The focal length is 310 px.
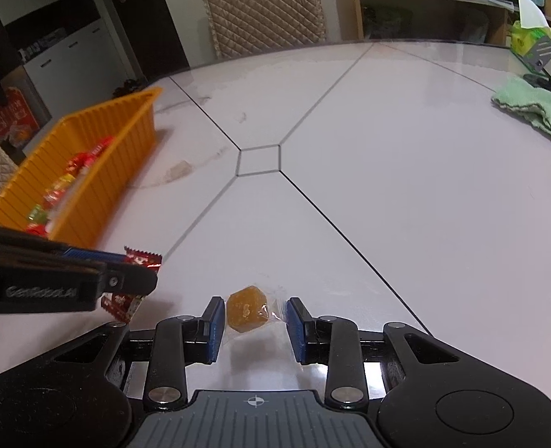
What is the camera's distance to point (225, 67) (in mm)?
550

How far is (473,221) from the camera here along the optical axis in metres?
0.226

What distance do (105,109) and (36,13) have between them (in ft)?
7.834

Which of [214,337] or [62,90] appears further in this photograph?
[62,90]

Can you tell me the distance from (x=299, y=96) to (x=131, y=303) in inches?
13.53

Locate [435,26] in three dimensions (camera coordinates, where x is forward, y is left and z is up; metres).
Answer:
(1.067, -0.740, 0.891)

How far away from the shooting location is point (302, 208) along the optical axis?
0.886ft

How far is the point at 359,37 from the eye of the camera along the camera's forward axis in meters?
0.867

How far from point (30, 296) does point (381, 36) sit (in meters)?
1.424

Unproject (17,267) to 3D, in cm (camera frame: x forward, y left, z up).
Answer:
(8.4, 9.4, -1.6)

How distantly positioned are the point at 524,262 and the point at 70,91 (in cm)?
272.2

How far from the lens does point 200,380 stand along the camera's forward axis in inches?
7.32

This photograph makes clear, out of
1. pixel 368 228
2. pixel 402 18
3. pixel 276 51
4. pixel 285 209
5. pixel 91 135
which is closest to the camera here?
pixel 368 228

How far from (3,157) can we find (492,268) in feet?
3.710

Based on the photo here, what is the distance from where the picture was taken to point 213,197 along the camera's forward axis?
0.300m

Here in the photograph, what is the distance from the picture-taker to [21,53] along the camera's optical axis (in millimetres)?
1450

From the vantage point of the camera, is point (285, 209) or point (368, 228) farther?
point (285, 209)

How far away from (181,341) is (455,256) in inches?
8.27

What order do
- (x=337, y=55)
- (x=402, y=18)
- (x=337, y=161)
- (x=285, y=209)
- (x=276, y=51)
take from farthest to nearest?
(x=402, y=18), (x=276, y=51), (x=337, y=55), (x=337, y=161), (x=285, y=209)

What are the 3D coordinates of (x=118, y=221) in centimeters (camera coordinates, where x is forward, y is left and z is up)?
(30.6, 16.9, 0.3)

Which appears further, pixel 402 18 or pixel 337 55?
pixel 402 18

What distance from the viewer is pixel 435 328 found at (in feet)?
0.589

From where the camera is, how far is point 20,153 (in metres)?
1.543
